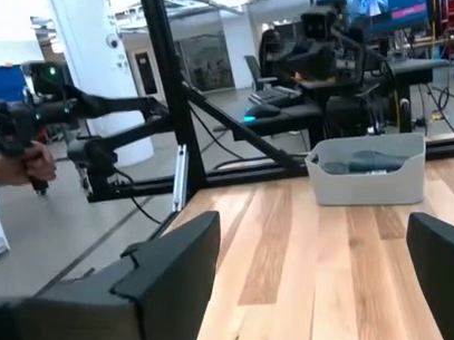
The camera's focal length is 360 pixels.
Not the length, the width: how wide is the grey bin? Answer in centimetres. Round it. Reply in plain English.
18 cm
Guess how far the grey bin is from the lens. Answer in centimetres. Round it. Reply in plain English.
The camera is 59 cm from the grey bin.
